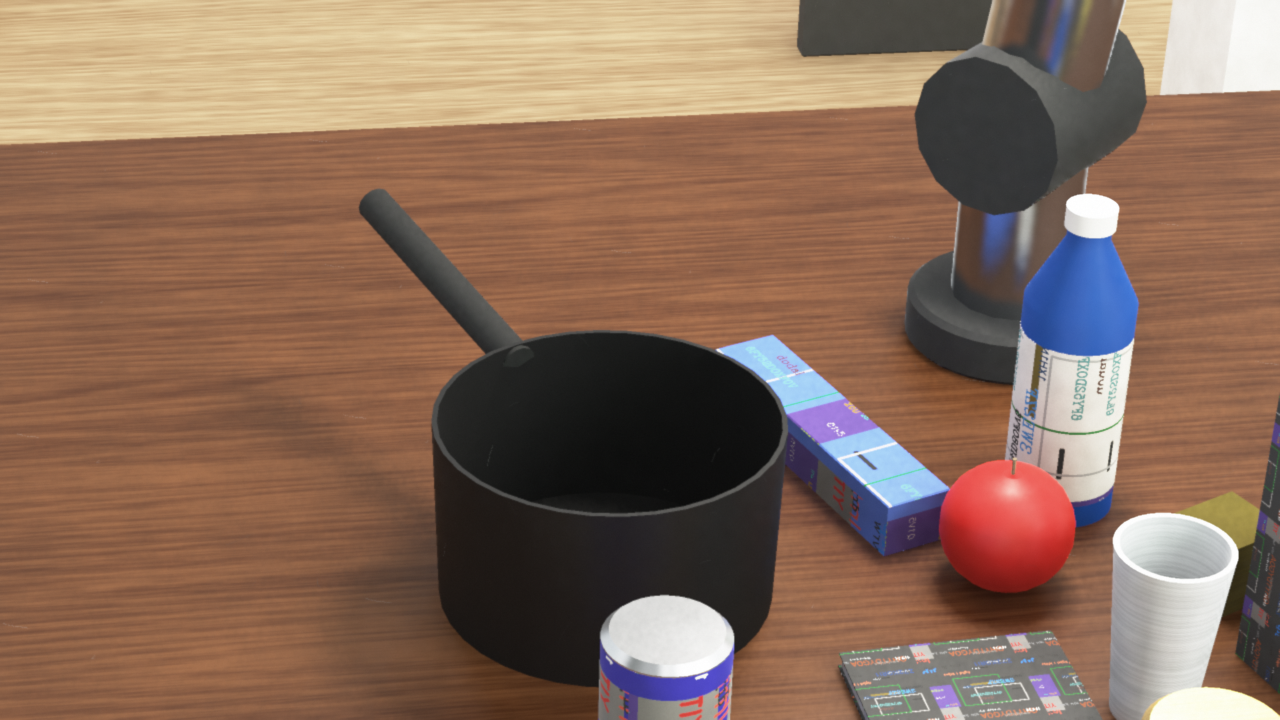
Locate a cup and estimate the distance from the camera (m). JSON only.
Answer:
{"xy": [1165, 607], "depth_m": 1.417}

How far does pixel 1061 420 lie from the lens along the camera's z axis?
5.263ft

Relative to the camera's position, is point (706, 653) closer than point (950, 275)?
Yes

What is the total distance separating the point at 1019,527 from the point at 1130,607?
4.71 inches

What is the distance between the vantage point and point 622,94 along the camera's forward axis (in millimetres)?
3686

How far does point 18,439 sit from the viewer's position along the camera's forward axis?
1.70m

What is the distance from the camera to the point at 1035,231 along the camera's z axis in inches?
69.22

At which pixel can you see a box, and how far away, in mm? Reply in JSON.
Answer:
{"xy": [847, 454], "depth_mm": 1639}

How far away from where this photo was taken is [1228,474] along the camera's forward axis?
1.70 metres

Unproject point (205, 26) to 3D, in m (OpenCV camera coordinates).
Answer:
(-0.618, -0.474, 3.847)

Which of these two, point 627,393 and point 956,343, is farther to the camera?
point 956,343

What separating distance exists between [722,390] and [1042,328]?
19.1cm

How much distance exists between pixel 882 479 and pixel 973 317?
0.712 feet

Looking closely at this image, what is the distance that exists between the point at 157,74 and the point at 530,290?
1.94 m

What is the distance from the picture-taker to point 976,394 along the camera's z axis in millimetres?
1775

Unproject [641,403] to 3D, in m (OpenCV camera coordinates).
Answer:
(0.001, 0.026, 1.621)

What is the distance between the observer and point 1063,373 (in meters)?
1.59

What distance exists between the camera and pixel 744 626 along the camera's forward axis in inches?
59.76

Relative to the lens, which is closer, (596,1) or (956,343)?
(956,343)
